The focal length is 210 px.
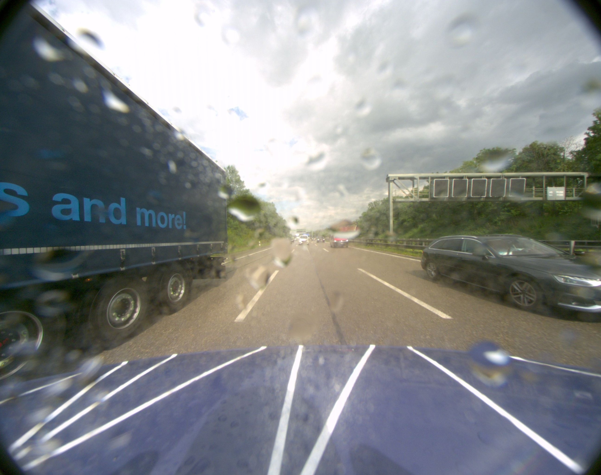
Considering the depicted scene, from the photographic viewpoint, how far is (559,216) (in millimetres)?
30932

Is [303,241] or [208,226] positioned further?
[303,241]

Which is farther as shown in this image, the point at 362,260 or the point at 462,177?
the point at 462,177

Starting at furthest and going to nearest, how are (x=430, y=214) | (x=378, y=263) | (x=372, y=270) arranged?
(x=430, y=214), (x=378, y=263), (x=372, y=270)

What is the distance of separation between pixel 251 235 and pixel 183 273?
153ft

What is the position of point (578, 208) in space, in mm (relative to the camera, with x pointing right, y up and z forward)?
(46829, 5327, 35667)

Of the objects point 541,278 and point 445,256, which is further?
point 445,256

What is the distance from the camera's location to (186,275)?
5.03m

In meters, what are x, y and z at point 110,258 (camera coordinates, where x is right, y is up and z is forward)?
(-2.66, -0.25, 2.94)

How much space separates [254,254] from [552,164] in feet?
167

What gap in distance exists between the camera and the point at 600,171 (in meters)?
22.9

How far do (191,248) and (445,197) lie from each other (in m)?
24.2

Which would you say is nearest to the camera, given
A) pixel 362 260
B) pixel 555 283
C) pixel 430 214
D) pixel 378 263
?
pixel 555 283

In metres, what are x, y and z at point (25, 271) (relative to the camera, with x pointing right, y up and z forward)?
(-2.64, -0.31, 2.02)

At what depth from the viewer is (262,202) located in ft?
228

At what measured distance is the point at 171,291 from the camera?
442cm

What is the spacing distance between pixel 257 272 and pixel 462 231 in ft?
169

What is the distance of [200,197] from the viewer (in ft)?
18.2

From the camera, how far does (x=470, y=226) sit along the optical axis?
44.3 metres

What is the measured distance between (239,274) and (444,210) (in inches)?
2208

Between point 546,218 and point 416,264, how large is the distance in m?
40.2

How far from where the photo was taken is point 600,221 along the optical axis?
890 inches

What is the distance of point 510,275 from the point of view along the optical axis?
183 inches
